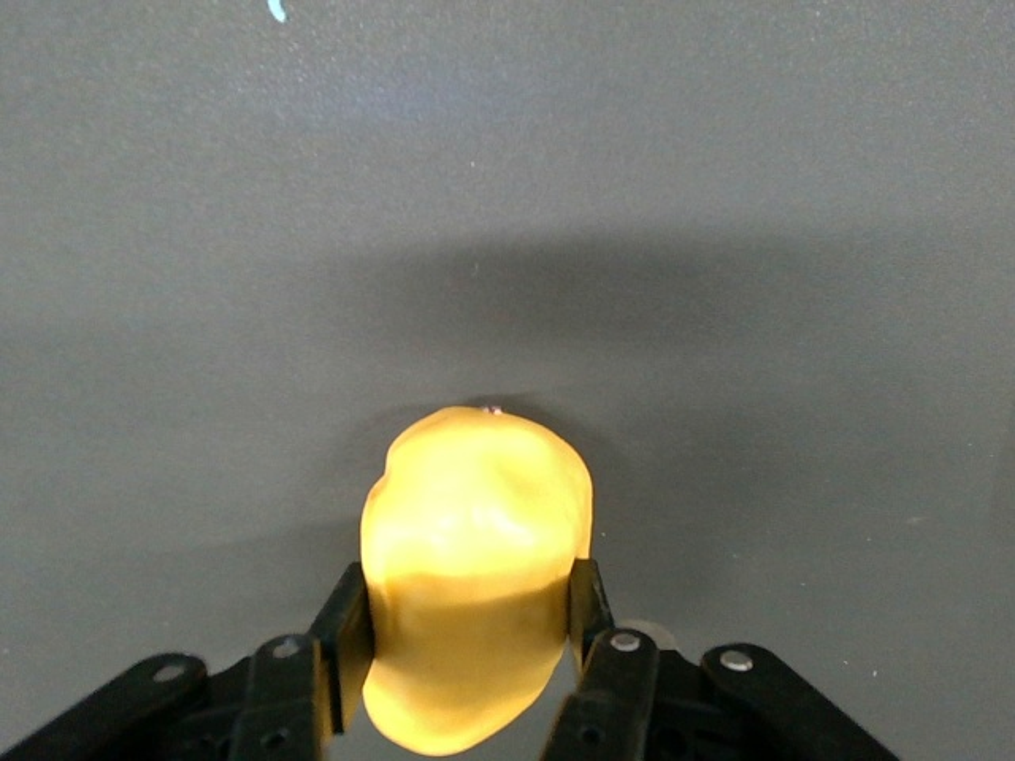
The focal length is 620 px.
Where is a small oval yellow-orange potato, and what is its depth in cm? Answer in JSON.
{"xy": [478, 514], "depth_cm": 13.2}
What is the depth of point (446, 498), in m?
0.13
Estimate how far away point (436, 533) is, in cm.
13.1
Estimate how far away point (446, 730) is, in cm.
14.1
